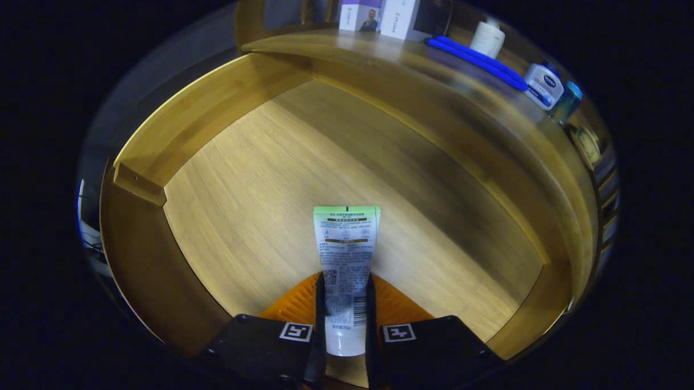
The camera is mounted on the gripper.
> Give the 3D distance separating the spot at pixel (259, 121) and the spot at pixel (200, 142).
3.6 in
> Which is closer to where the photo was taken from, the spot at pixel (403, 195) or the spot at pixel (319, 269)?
the spot at pixel (319, 269)
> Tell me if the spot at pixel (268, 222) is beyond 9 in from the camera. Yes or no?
no
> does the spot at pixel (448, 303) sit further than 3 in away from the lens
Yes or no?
yes
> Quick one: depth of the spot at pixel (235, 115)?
7.8 in
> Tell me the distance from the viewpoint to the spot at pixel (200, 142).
7.2 in
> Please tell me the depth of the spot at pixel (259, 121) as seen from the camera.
8.2 in
